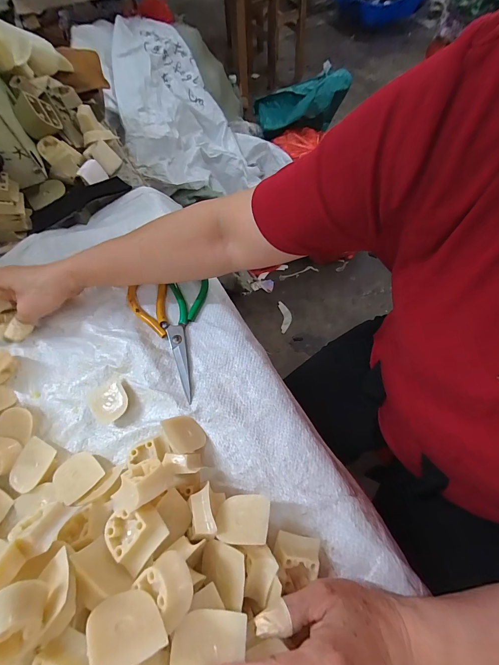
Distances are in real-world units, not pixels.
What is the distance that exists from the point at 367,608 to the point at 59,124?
0.70m

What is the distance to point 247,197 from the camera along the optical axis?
11.49 inches

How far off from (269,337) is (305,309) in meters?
0.19

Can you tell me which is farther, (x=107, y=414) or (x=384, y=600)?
(x=107, y=414)

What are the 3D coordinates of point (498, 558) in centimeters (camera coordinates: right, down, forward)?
(29.5, 26.9, 36.9)

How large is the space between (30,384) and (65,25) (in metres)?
2.30

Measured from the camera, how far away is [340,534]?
28.2cm

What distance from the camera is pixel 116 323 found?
374 mm

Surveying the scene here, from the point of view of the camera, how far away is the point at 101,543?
0.773 feet

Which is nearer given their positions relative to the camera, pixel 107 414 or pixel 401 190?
pixel 401 190

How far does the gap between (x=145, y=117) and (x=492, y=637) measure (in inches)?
44.10

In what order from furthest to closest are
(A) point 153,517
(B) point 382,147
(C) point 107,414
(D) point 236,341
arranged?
(D) point 236,341 → (C) point 107,414 → (A) point 153,517 → (B) point 382,147

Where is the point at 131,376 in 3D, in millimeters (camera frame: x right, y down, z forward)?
(-135, 50, 347)

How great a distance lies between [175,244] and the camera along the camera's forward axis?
0.32 meters

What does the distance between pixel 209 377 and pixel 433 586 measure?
1.220 ft

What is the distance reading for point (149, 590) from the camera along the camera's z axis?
0.20 meters

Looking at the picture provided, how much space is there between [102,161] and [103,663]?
1.903 feet

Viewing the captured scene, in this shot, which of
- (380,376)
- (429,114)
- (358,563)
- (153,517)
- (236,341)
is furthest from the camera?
(380,376)

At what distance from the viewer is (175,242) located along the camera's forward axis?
0.32m

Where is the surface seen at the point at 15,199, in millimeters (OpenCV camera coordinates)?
(-324, -184, 414)

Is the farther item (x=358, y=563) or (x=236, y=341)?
(x=236, y=341)

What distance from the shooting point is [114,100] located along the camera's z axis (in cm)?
82.0

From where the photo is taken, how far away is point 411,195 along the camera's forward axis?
0.19 metres
